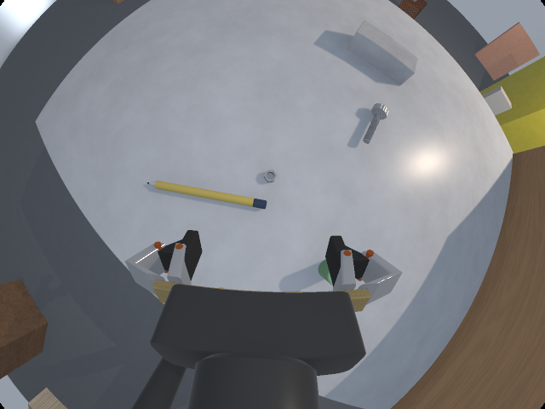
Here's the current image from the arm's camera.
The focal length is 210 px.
The in-plane displacement between the gripper axis and the nut amounts to 0.7 cm to the right and 0.4 cm up.
The in-plane displacement between the gripper axis and the bolt amounts to 15.1 cm to the right and 8.0 cm up.
The in-plane displacement between the gripper axis and the surface at (127, 76) amounts to 22.3 cm to the left and 15.4 cm up.
The in-plane displacement between the gripper axis and the surface at (399, 48) amounts to 21.2 cm to the right and 20.1 cm up.
